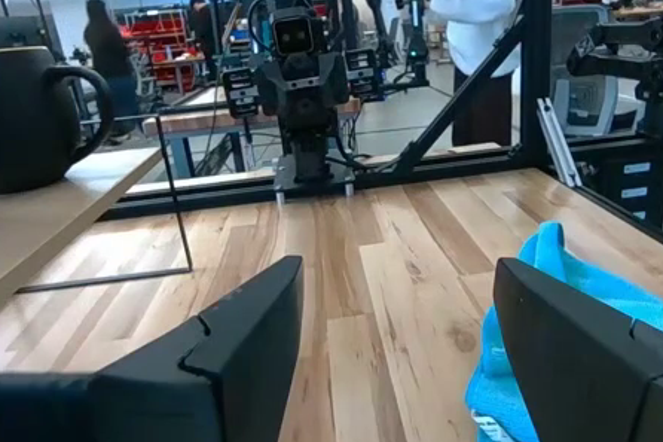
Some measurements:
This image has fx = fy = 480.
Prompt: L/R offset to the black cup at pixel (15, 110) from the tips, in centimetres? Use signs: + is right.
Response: -28.0

